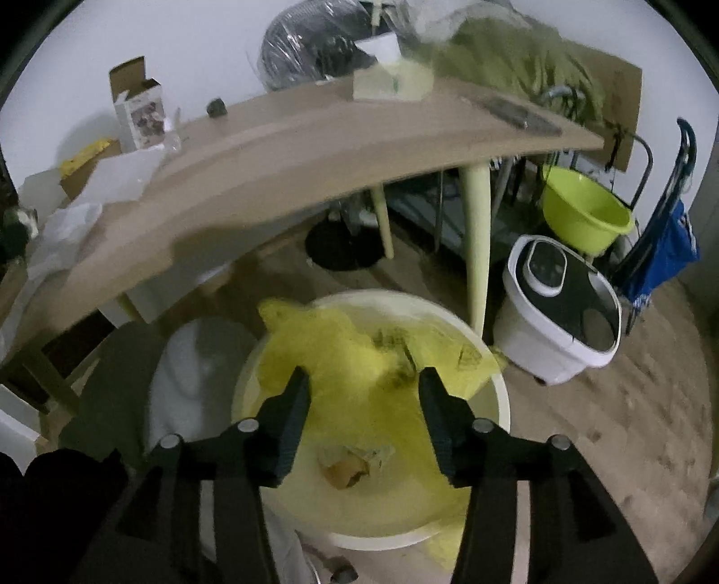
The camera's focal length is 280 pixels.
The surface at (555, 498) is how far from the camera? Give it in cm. 4.2 cm
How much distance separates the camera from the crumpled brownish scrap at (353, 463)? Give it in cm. 27.1 cm
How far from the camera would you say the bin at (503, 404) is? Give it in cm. 19.8 cm
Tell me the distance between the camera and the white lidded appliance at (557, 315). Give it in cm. 53.4 cm
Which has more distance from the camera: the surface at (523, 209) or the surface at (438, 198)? the surface at (523, 209)
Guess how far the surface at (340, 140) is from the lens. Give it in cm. 20.6 cm
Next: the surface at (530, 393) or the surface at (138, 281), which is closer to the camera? the surface at (138, 281)
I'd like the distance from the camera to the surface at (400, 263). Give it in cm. 113.5 cm
